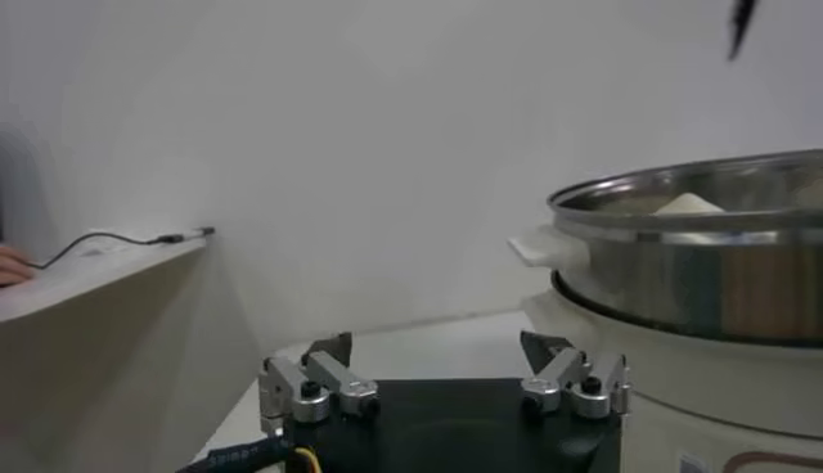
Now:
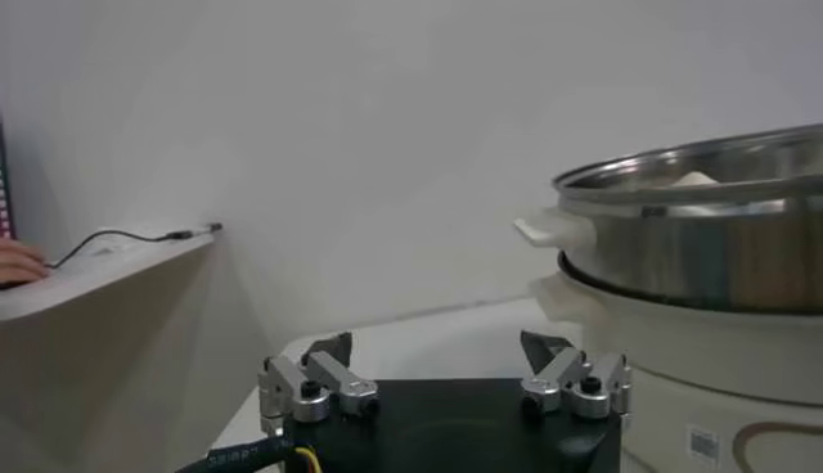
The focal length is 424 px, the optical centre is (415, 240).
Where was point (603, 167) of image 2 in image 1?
[598, 185]
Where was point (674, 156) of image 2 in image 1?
[668, 176]
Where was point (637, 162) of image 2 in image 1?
[632, 181]
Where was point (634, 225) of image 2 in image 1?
[628, 249]
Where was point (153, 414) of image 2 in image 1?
[139, 419]
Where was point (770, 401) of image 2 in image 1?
[760, 431]
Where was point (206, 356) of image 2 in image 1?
[195, 361]
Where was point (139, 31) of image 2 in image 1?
[137, 33]
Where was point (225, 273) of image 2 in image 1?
[217, 277]
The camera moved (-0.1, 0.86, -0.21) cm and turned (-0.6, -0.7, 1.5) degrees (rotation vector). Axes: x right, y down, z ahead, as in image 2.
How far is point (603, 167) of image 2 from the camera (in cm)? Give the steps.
Same point in image 1: (598, 185)
Lens distortion: small
Without the rotation = (598, 185) rotated by (0.6, 0.7, -1.5) degrees = (603, 175)
Disparity in y = 175 - 167 = 8 px, too small to triangulate
Estimated depth ≈ 44.2 cm
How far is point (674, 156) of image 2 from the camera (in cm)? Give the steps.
Same point in image 1: (668, 176)
Lens distortion: small
Without the rotation = (668, 176) rotated by (0.6, 0.7, -1.5) degrees = (674, 164)
Disparity in y = 164 - 156 = 8 px, too small to triangulate
Estimated depth ≈ 44.9 cm
